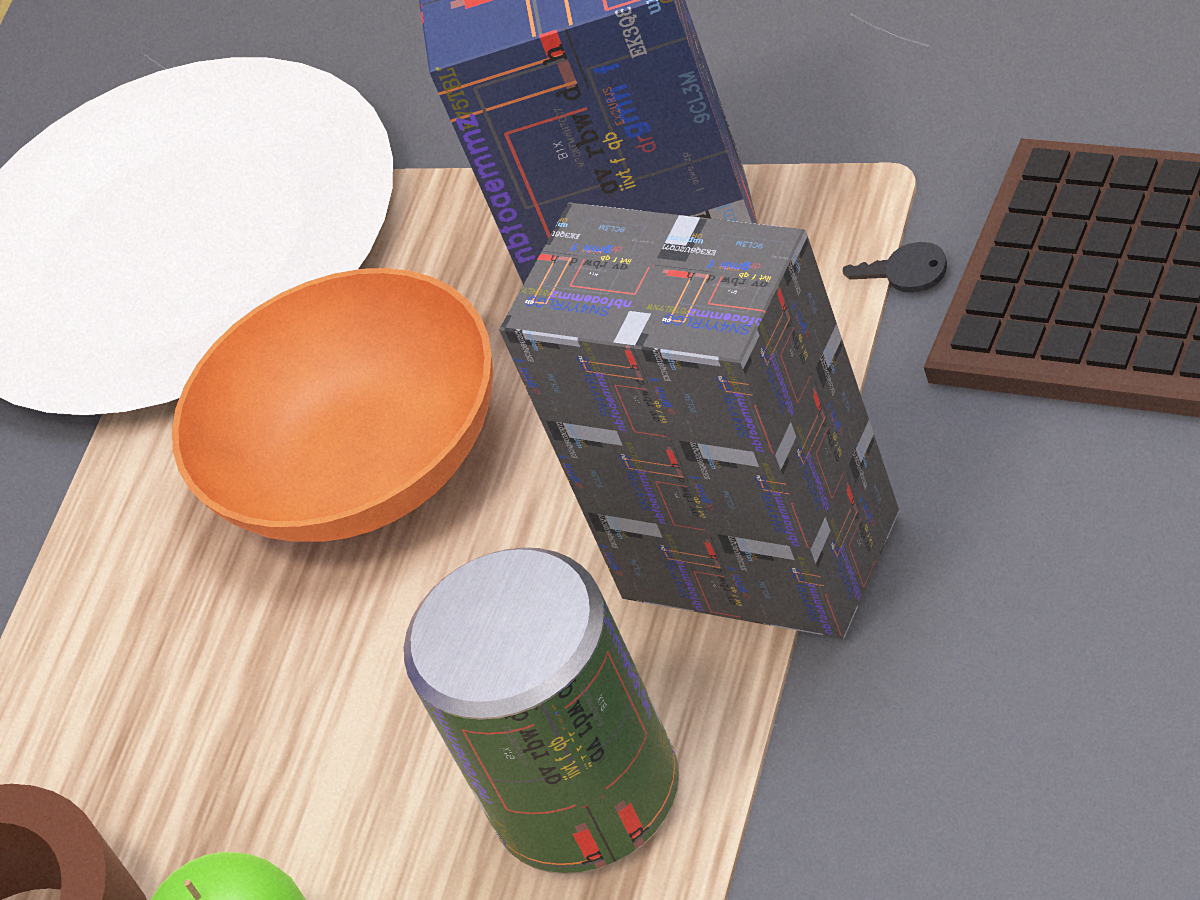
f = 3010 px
**From the camera's viewpoint, is the bowl located at (x=335, y=405) closer in than the box located at (x=705, y=414)?**
No

**Need depth of the can located at (x=543, y=709) from the camera. Answer in a sentence.**
The depth is 103.7 centimetres.

**Distance, the key located at (x=905, y=267) to point (x=649, y=235)? Answer in a sentence.**
That's roughly 20.9 centimetres.

**The key located at (x=905, y=267) is how far from the camera? Tell me briefly.**
Close to 126.0 centimetres.

**Depth to point (x=649, y=235), please. Tell me briefly.**
Close to 108.3 centimetres.

